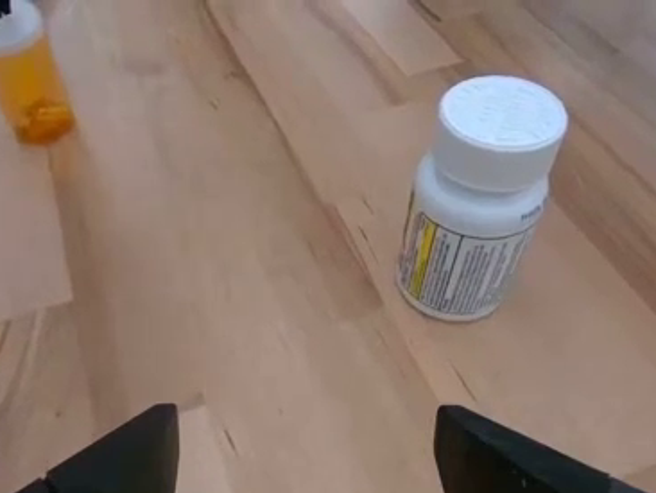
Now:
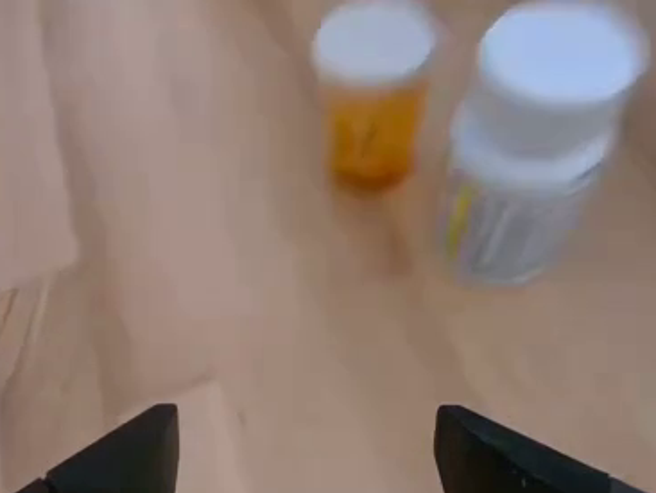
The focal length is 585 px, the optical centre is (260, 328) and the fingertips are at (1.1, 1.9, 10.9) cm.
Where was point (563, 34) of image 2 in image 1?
[506, 96]
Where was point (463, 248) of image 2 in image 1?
[428, 283]
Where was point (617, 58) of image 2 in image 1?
[550, 114]
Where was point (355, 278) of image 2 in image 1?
[332, 315]
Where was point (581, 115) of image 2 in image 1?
[525, 159]
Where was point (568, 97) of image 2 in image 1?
[513, 144]
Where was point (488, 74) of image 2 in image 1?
[447, 125]
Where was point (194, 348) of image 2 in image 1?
[184, 376]
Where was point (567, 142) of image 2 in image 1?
[514, 182]
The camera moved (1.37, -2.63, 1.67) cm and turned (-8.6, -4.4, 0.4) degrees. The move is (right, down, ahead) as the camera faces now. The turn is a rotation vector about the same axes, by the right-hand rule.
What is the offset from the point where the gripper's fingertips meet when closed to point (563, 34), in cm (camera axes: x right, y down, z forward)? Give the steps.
Same point in image 1: (506, 96)
Lens distortion: small
Without the rotation = (506, 96) rotated by (8.6, 4.4, -0.4) degrees = (581, -27)
Disparity in y = -27 - 34 = -61 px
Pixels from centre = -27 - 328 = -355 px
Depth = (focal length × move down - pixels from centre × move ahead) / disparity = (585 × (-2.63) - (-355) × 1.67) / (-61) = (-1538.55 - (-592.85)) / (-61) = -945.7 / (-61) = 15.5 cm
Right of the camera = (x - centre x) × depth / focal length = (563 - 260) × 15.5 / 585 = 8.0 cm
Down from the camera = (y - centre y) × depth / focal length = (34 - 328) × 15.5 / 585 = -7.8 cm
Offset = (right, down, depth) - fingertips = (8.0, -7.8, 15.5) - (1.1, 1.9, 10.9) = (6.9, -9.7, 4.6) cm
If I closed now, would that point be between the fingertips? no
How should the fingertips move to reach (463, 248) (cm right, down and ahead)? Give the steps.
Same point in image 1: (428, 283)
Lens distortion: small
Without the rotation = (428, 283) rotated by (8.6, 4.4, -0.4) degrees = (482, 189)
Disparity in y = 189 - 248 = -59 px
Pixels from centre = 189 - 328 = -139 px
Depth = (focal length × move down - pixels from centre × move ahead) / disparity = (585 × (-2.63) - (-139) × 1.67) / (-59) = (-1538.55 - (-232.13)) / (-59) = -1306.42 / (-59) = 22.1 cm
Right of the camera = (x - centre x) × depth / focal length = (463 - 260) × 22.1 / 585 = 7.7 cm
Down from the camera = (y - centre y) × depth / focal length = (248 - 328) × 22.1 / 585 = -3.0 cm
Offset = (right, down, depth) - fingertips = (7.7, -3.0, 22.1) - (1.1, 1.9, 10.9) = (6.6, -4.9, 11.2) cm
If I closed now, would that point be between the fingertips? no
